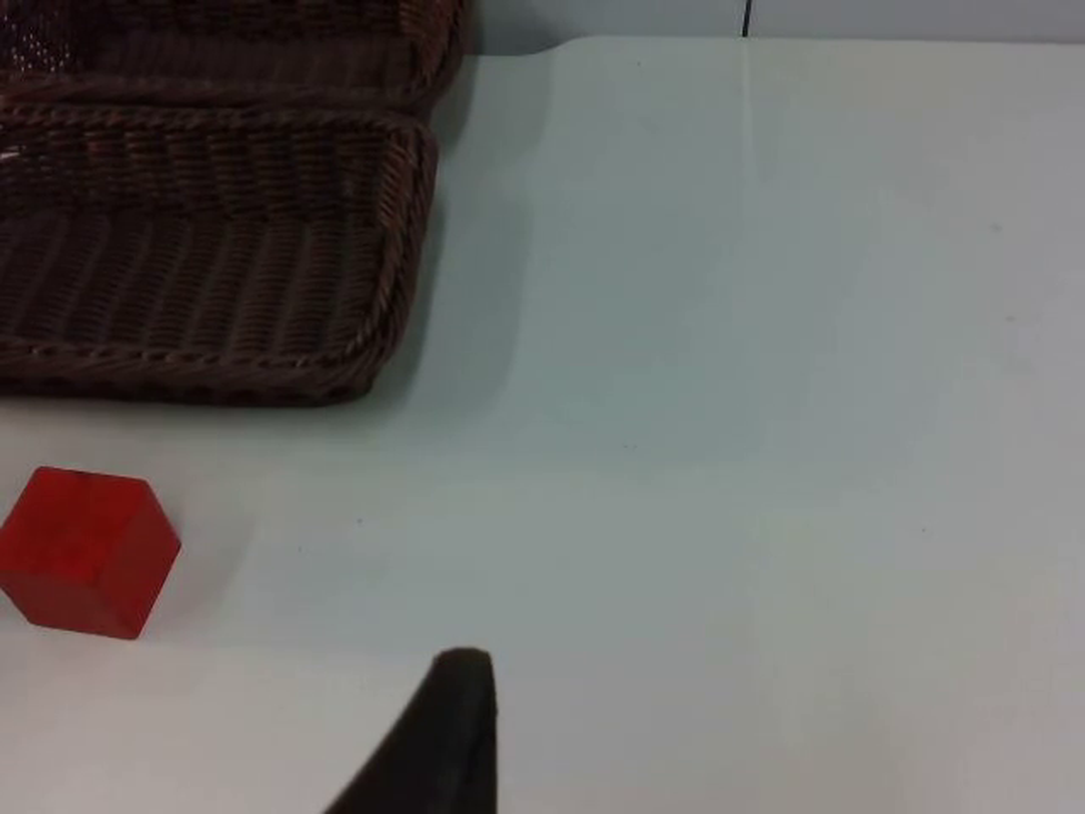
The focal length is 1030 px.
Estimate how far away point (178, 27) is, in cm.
70.9
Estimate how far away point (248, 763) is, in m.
0.397
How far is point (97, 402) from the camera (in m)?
0.516
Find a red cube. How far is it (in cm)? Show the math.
Position in the image: (89, 541)
Endpoints: (76, 631), (98, 475)
Span in the image = sqrt((98 - 76)^2 + (631 - 475)^2) = 158 px
Physical span: about 6.6 cm
Depth = focal length * physical span / span in the image = 1030 * 6.6 / 158 = 43.0 cm
